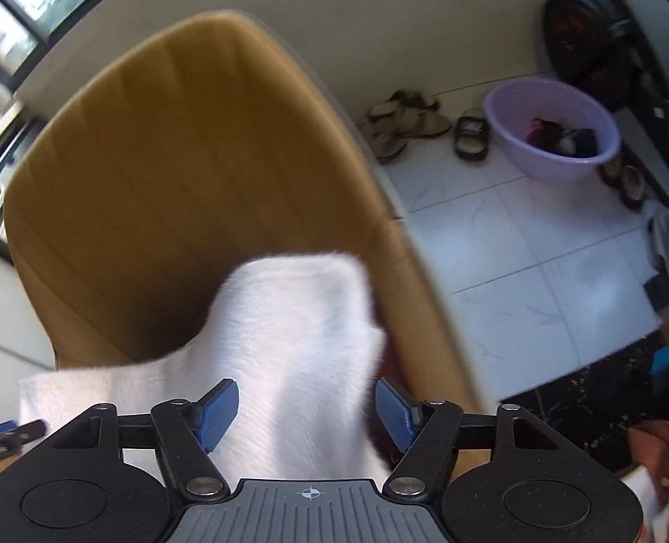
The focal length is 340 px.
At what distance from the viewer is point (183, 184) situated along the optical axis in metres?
0.259

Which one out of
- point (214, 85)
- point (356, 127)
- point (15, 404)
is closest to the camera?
point (214, 85)

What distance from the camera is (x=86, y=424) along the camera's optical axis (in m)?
0.067

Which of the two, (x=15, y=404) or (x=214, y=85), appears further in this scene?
(x=15, y=404)

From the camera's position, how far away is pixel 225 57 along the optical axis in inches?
8.13

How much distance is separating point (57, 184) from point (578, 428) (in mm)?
974

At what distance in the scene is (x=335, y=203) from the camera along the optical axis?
254mm

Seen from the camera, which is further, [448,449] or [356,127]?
[356,127]

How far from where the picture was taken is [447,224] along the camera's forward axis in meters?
0.914

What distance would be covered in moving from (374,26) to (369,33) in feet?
0.123

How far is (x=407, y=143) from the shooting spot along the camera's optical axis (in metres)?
1.096

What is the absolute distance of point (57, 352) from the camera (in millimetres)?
313

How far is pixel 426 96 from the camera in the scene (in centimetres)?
115.5

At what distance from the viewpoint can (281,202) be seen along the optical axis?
0.860ft

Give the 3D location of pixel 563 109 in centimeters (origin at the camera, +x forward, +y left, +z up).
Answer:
(90.8, -80.1, 58.1)

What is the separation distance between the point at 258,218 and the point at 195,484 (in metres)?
0.236

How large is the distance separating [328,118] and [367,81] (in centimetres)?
112.4

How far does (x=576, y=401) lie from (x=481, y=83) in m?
1.174

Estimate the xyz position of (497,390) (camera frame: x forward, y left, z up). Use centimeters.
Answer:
(68.7, -37.5, -25.8)

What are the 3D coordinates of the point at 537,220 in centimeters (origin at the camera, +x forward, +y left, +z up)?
(83.5, -56.3, 15.3)

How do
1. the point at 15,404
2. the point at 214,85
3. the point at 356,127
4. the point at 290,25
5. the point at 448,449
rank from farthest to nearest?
the point at 356,127
the point at 290,25
the point at 15,404
the point at 214,85
the point at 448,449

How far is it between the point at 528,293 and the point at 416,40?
94.9 cm

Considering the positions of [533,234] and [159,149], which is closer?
[159,149]
